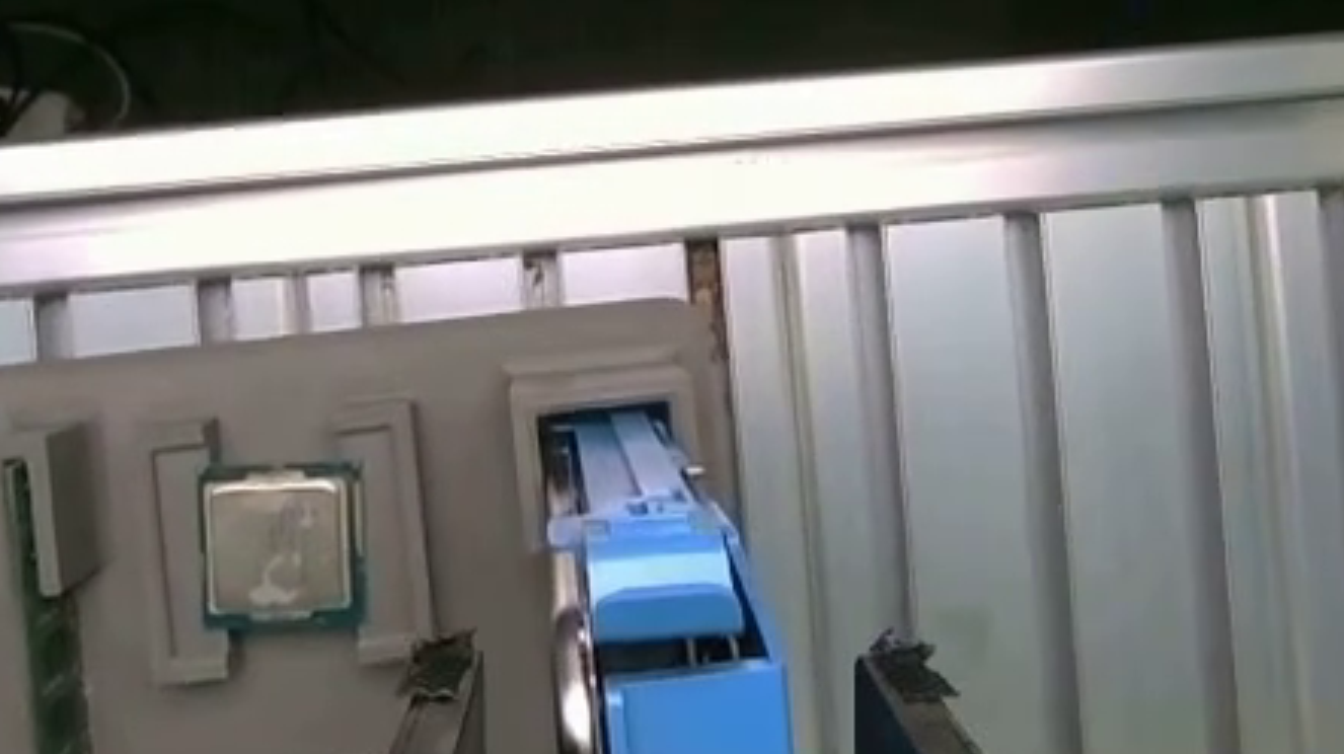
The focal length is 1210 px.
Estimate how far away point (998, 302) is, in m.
0.295
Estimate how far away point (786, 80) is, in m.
0.294
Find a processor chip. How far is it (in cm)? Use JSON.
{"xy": [281, 524], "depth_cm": 26.9}
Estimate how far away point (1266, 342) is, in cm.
29.6
